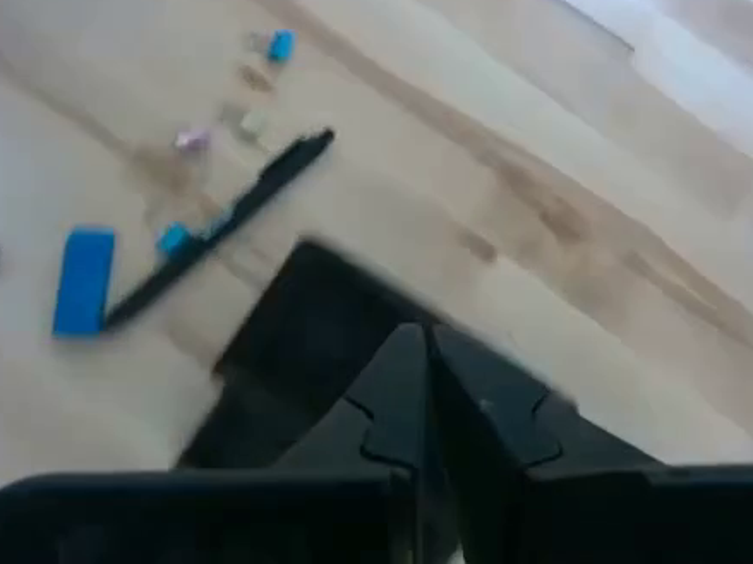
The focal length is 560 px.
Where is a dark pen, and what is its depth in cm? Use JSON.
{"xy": [306, 150], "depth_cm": 27.7}
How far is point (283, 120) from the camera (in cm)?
28.6
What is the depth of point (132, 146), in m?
0.28
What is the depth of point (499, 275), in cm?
28.4
